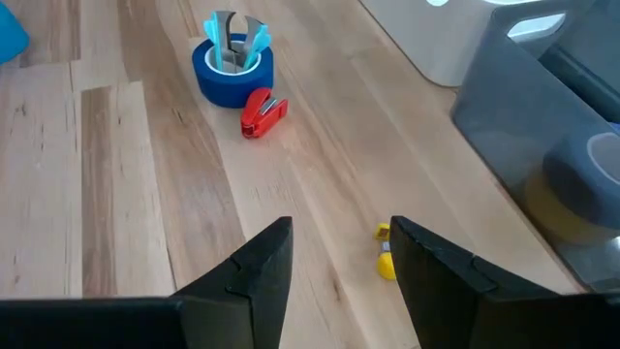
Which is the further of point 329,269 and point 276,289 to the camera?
point 329,269

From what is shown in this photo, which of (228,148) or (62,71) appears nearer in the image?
(228,148)

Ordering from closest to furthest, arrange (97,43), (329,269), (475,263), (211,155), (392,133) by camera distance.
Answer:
(475,263) < (329,269) < (211,155) < (392,133) < (97,43)

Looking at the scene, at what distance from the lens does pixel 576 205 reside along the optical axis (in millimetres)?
184

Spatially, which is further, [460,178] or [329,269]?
[460,178]

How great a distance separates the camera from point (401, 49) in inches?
12.07

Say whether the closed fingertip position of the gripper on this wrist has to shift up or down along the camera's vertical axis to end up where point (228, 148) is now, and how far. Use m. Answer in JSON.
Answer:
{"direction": "up", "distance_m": 0.037}

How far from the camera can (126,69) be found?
10.15 inches

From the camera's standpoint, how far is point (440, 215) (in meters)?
0.208

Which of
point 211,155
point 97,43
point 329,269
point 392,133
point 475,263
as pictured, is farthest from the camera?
point 97,43

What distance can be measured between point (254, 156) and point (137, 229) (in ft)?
0.280

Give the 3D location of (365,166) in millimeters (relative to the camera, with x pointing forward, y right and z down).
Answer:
(225, 34, -6)

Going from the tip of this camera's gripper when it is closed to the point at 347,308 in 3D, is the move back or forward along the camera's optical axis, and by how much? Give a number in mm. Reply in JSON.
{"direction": "forward", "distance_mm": 61}

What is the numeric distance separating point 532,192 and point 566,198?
21 mm

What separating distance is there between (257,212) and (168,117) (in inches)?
4.17

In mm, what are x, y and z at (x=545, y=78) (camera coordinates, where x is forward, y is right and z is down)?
(182, 134, -57)

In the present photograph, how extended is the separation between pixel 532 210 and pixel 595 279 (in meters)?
0.050

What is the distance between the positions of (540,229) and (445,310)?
0.184 metres

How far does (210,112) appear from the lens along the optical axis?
0.240 metres

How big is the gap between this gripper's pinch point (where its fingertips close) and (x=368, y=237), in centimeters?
9.1

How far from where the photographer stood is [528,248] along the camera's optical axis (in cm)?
20.0

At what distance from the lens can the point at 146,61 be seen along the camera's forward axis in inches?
10.45

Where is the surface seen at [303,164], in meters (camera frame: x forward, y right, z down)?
(0.221, -0.010, -0.007)

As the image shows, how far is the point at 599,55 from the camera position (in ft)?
0.866

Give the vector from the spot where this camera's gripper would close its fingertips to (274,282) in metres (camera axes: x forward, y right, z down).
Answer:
(-0.032, -0.021, 0.008)

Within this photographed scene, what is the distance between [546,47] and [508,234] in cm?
19.4

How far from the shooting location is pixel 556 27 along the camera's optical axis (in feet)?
0.853
